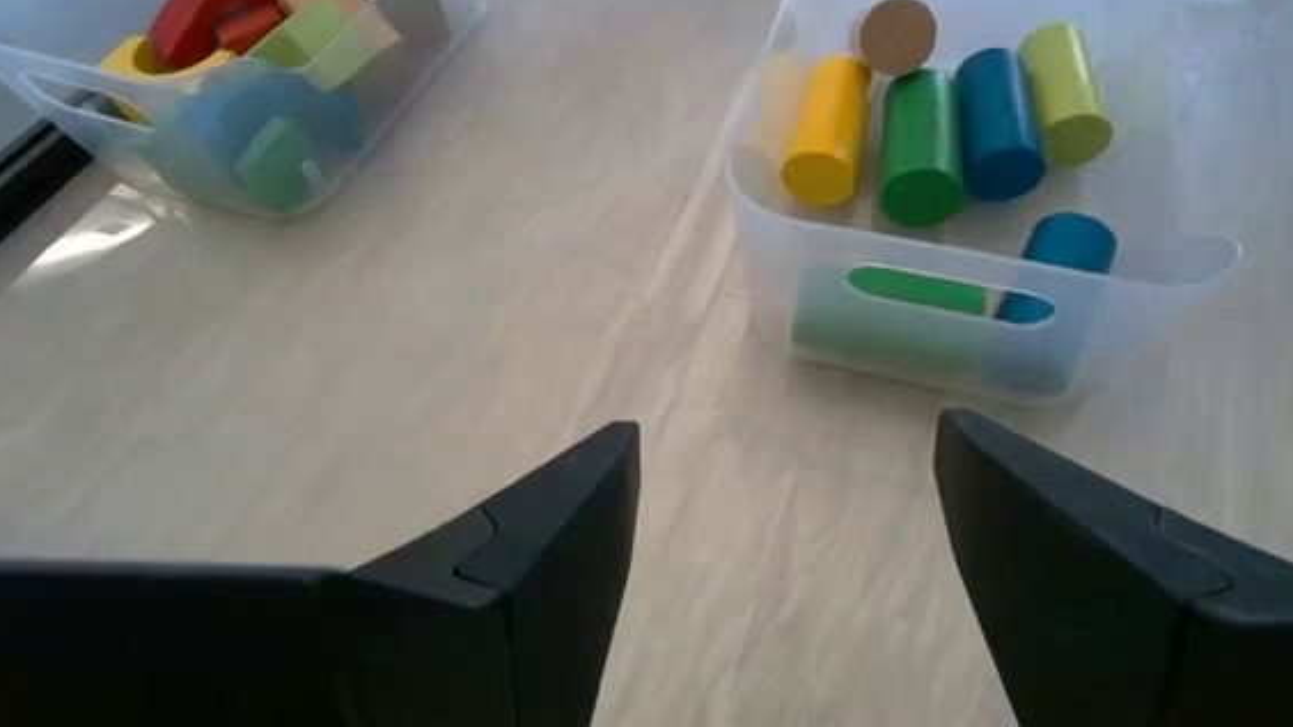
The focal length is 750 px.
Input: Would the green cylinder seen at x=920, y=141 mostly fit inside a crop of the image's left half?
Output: no
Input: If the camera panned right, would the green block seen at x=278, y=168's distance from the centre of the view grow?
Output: yes
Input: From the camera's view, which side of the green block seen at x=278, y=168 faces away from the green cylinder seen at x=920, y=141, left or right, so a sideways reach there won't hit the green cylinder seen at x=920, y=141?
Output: left
